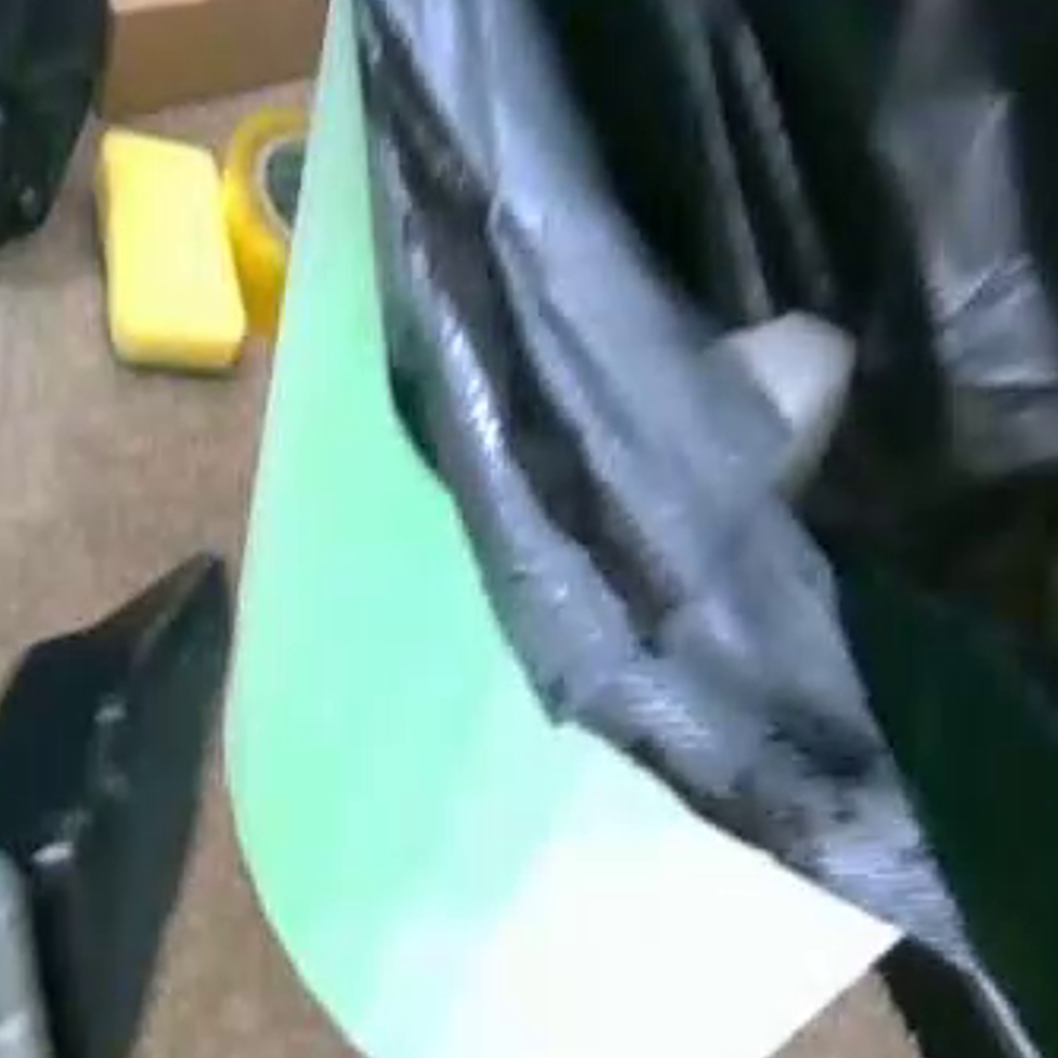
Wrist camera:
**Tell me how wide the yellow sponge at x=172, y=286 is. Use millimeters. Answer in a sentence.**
The estimated width of the yellow sponge at x=172, y=286 is 67mm.

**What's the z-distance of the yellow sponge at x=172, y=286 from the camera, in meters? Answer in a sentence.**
In camera coordinates, the yellow sponge at x=172, y=286 has a depth of 0.553m.

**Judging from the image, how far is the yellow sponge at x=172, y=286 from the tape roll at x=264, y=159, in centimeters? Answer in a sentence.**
The tape roll at x=264, y=159 lies at a distance from the yellow sponge at x=172, y=286 of about 9.4cm.

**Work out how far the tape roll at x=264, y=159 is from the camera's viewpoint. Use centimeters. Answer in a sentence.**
The camera is separated from the tape roll at x=264, y=159 by 60.5cm.

